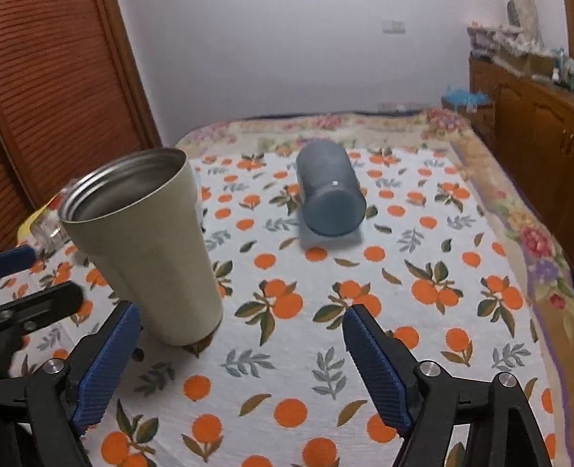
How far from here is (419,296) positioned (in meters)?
0.233

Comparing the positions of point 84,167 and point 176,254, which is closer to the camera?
point 176,254

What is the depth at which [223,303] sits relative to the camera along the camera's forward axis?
0.252 meters

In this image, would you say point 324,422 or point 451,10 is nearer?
point 324,422

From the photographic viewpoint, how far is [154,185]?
0.191 metres

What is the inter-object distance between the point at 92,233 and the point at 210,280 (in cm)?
9.0

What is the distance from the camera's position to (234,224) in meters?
0.341

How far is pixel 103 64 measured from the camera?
971 millimetres

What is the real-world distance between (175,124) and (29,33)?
177.3cm

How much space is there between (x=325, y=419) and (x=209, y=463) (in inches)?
3.11

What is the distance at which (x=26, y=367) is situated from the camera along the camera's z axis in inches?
7.46

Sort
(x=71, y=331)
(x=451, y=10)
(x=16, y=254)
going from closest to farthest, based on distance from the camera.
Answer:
(x=16, y=254)
(x=71, y=331)
(x=451, y=10)

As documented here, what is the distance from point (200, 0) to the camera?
163.6 centimetres

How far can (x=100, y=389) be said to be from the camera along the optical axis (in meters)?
0.067

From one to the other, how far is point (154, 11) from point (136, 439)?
100.21 inches

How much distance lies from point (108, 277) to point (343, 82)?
220.1 centimetres

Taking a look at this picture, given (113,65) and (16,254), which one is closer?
(16,254)

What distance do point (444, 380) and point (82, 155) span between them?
1.220m

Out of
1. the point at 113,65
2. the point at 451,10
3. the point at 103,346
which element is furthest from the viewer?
the point at 451,10

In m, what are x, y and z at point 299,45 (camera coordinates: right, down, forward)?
(0.131, -1.316, 1.833)

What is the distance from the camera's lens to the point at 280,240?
0.311 meters

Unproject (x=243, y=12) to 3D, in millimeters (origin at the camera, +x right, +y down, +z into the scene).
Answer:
(-242, -1551, 1693)

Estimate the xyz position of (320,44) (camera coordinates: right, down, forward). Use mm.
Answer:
(280, -1313, 1814)
